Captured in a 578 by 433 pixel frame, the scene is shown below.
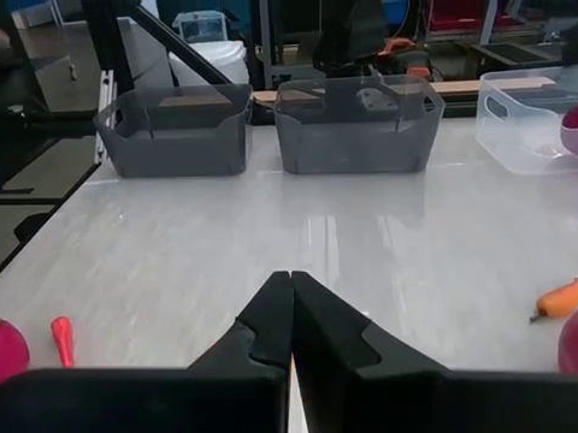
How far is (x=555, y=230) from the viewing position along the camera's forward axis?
15.39 inches

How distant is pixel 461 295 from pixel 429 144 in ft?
0.666

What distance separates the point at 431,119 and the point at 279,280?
403mm

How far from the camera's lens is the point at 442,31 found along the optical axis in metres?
3.419

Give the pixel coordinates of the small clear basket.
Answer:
(506, 126)

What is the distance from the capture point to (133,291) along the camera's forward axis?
338 mm

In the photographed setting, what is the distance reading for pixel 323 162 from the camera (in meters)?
0.483

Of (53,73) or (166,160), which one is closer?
(166,160)

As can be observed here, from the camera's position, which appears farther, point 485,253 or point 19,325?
point 485,253

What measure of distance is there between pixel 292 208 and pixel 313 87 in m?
0.208

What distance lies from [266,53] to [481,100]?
6.897 ft

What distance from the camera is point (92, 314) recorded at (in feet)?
1.043

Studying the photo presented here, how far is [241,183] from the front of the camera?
49.0 centimetres

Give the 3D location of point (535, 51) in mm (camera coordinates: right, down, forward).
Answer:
(1243, -841, 2075)

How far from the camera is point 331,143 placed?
467 mm

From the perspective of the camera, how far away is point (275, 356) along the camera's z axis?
0.198 ft

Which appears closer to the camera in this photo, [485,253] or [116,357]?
[116,357]

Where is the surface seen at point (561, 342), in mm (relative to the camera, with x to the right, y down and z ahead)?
(161, 75, 243)
